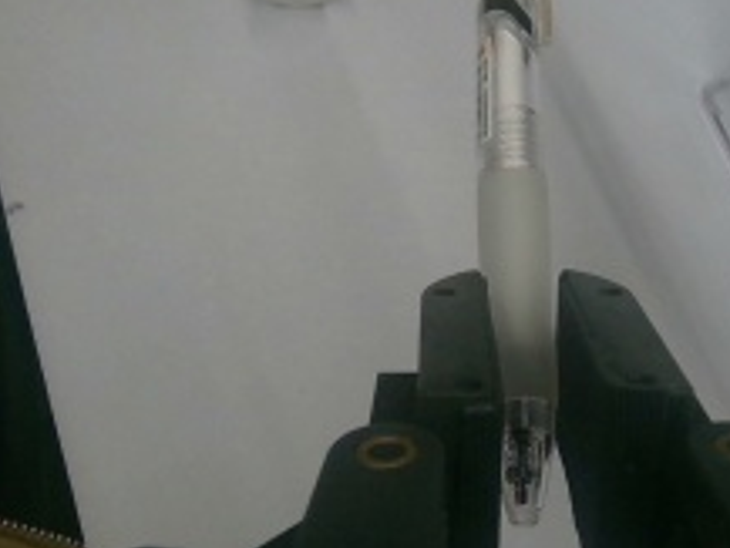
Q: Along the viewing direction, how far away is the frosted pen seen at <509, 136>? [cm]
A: Approx. 9.9 centimeters
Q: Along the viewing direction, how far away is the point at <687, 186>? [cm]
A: Approx. 23.3 centimeters
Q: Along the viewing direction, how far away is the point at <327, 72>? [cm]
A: Approx. 25.0 centimeters
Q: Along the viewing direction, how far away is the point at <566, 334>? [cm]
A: Approx. 8.8 centimeters
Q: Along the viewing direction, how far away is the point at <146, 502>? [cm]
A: Approx. 21.0 centimeters
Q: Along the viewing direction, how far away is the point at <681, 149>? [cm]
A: Approx. 23.7 centimeters
